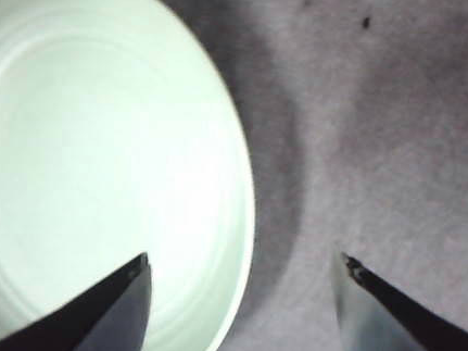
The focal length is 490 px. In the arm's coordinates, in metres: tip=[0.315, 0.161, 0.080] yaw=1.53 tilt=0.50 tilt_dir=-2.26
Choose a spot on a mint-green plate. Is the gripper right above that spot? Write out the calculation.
Mint-green plate: at (70, 140)
Spot straight below the gripper: (310, 224)
Error right in the image ≈ -0.120 m
Error up in the image ≈ 0.030 m
Image right, in the arm's axes = (cos(yaw), sin(yaw)) = (cos(1.53), sin(1.53)) = (0.041, 0.999)
Image up, in the arm's axes = (-sin(yaw), cos(yaw)) = (-0.999, 0.041)
Move = error right × image right + error up × image up = -0.120 × (0.041, 0.999) + 0.030 × (-0.999, 0.041) = (-0.035, -0.119) m
New position = tip + move = (0.315, 0.161) + (-0.035, -0.119) = (0.280, 0.042) m
Distance to move = √((-0.035)² + (-0.119)²) = 0.124 m
Lined up (within 0.02 m)? 0.124 ≥ 0.02, so no
